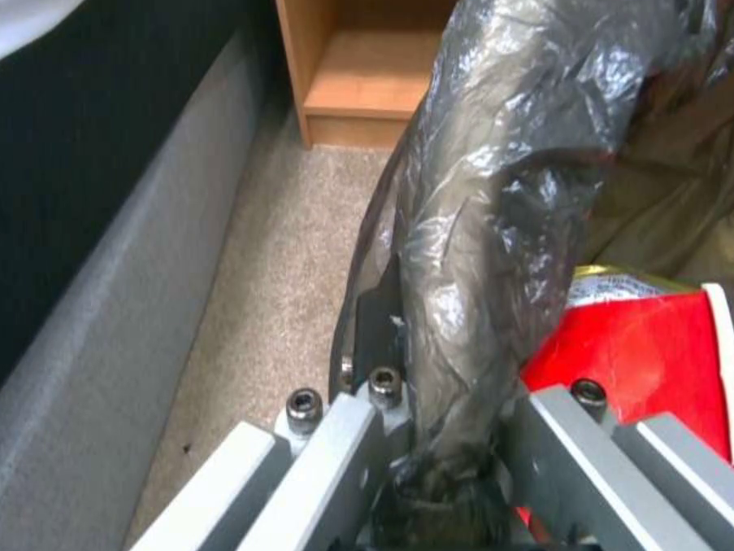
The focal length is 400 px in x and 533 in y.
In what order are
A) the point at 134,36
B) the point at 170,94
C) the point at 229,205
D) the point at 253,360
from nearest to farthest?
1. the point at 134,36
2. the point at 170,94
3. the point at 253,360
4. the point at 229,205

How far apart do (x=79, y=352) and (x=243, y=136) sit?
1.321ft

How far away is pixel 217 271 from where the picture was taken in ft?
1.97

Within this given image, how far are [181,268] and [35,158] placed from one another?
21.3 cm

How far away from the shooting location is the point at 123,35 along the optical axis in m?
0.36

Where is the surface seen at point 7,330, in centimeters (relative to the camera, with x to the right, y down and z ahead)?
(-26.5, 3.0, 28.8)

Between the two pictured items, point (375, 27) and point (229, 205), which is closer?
point (229, 205)

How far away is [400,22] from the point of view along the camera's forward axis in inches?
30.73

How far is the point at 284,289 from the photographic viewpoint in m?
0.58

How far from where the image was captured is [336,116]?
0.69 m

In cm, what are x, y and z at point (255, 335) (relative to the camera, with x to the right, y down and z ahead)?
(-15.3, 6.2, 54.6)

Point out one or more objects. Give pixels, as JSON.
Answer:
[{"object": "trash bin", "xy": [449, 443]}]

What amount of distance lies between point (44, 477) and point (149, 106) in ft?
0.90

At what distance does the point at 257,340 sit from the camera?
542mm

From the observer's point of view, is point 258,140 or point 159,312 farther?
point 258,140

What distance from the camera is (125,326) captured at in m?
0.40

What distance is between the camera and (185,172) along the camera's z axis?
1.616ft

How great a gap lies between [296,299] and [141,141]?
0.25 m
